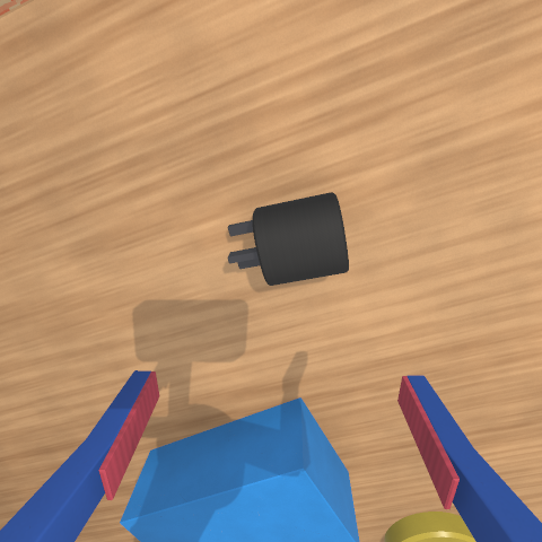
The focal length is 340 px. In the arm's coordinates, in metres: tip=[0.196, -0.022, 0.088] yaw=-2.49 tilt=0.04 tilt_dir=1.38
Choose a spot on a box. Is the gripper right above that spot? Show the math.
Box: pixel (246, 484)
Spot straight below the gripper: (283, 283)
Gap right in the image ≈ -0.022 m
Gap up in the image ≈ -0.137 m
Image right, in the arm's axes = (cos(yaw), sin(yaw)) = (cos(-2.49), sin(-2.49)) = (-0.795, -0.606)
Image up, in the arm's axes = (-sin(yaw), cos(yaw)) = (0.606, -0.795)
Move = gap right * image right + gap up * image up = -0.022 * (-0.795, -0.606) + (-0.137) * (0.606, -0.795) = (-0.066, 0.122) m
Goal = tip + move = (0.196, -0.022) + (-0.066, 0.122) = (0.130, 0.100) m
Distance to move = sqrt((-0.066)^2 + 0.122^2) = 0.139 m
Lined up (within 0.02 m)? 0.139 >= 0.02, so no
